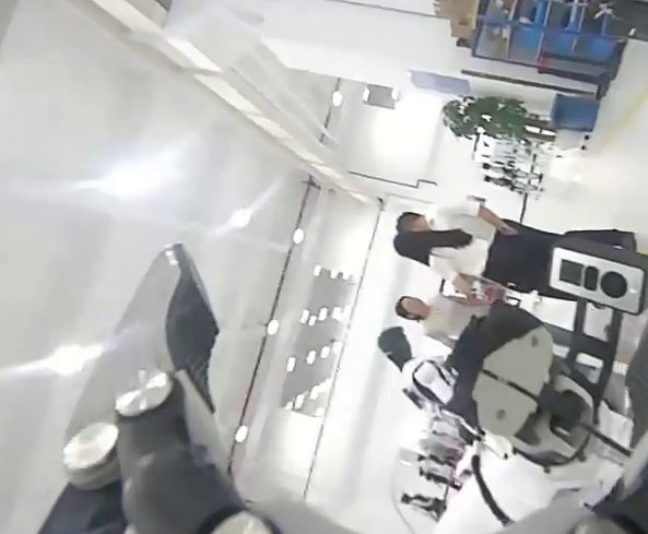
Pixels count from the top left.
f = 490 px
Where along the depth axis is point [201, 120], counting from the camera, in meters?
6.055 m

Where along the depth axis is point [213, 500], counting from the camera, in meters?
0.078 m

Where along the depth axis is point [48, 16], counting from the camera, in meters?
4.719 m

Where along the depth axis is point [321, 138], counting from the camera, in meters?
7.131 m

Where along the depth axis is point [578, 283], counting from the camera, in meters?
0.307 m

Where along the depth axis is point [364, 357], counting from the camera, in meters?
6.998 m

